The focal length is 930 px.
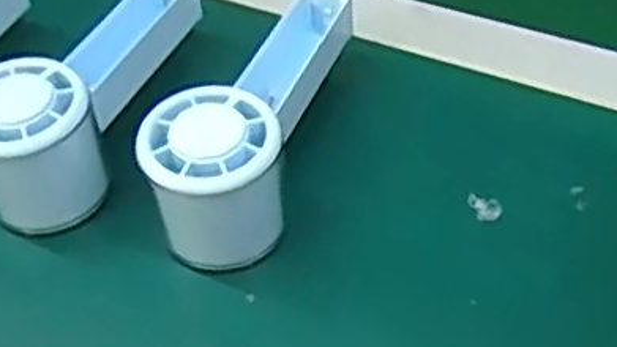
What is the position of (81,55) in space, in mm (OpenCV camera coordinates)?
(-107, -56, 437)

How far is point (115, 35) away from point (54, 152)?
0.086 metres

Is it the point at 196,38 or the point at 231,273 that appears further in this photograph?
the point at 196,38

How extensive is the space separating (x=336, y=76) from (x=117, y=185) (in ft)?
0.390

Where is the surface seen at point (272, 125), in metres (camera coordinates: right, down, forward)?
(-0.015, -0.019, 0.375)

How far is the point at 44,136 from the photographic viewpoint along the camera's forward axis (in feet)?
1.236

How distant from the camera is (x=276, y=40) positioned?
0.439 metres

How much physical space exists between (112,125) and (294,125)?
87 millimetres

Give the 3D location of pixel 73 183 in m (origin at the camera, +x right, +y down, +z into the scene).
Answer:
(-0.101, 0.004, 0.398)

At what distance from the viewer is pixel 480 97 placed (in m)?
0.451

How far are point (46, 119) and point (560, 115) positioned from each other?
9.44 inches

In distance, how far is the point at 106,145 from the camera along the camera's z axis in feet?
1.433

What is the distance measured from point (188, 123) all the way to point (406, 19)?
0.564 ft

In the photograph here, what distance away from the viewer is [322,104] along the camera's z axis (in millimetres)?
445

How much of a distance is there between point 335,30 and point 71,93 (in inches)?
5.15

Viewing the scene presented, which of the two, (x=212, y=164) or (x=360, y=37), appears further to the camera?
(x=360, y=37)

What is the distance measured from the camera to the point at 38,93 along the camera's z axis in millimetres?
395

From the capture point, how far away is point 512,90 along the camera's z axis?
45.8 centimetres

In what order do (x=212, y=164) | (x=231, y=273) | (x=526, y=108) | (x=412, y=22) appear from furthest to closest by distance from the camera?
(x=412, y=22), (x=526, y=108), (x=231, y=273), (x=212, y=164)

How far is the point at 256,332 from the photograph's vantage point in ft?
1.327

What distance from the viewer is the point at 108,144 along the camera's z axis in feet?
1.433

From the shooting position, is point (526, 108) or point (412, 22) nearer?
point (526, 108)

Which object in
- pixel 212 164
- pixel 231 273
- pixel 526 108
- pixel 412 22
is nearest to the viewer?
pixel 212 164
